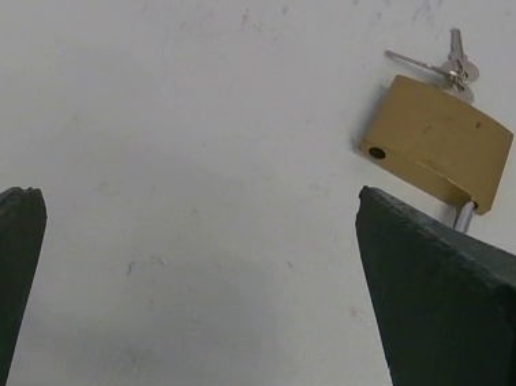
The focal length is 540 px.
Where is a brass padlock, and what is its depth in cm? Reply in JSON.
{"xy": [434, 141], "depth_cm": 26.1}
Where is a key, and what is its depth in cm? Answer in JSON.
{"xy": [459, 66], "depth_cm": 30.6}
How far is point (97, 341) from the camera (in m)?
0.21
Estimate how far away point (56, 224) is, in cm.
23.7
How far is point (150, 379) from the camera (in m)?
0.21
